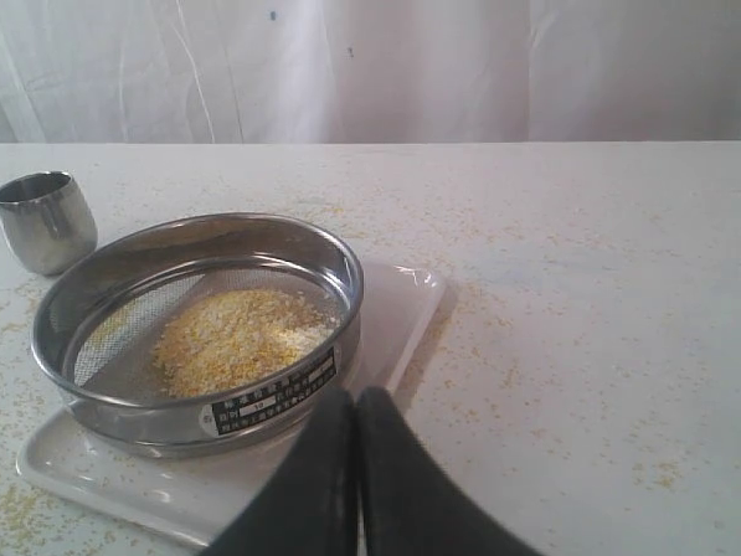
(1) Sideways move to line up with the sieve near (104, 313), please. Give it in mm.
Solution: 167 millimeters left
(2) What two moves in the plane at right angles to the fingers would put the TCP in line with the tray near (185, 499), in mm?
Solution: 81 millimeters left and 149 millimeters down
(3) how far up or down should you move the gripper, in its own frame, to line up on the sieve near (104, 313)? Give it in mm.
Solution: 106 millimeters down
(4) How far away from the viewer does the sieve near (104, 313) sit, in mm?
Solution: 438 millimeters
